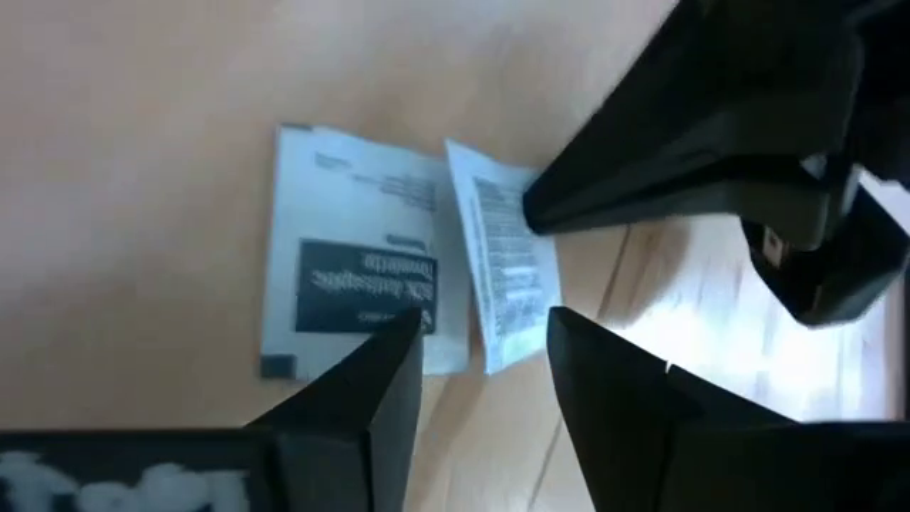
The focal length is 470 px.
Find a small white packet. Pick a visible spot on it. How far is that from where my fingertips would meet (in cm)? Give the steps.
Where the fingertips would meet: pixel (498, 334), depth ≈ 10.9 cm
Small white packet: pixel (509, 255), depth ≈ 12.9 cm
Ahead = object depth - fingertip depth = 12.9 - 10.9 = 2.0 cm
Right of the fingertips ≈ 0.5 cm
Down from the fingertips ≈ -1.9 cm
Straight-line distance = sqrt(ahead^2 + right^2 + down^2) = sqrt(2.0^2 + 0.5^2 + (-1.9)^2) = 2.8 cm
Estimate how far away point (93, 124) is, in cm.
8.4
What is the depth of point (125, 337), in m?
0.083
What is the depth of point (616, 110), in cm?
12.9
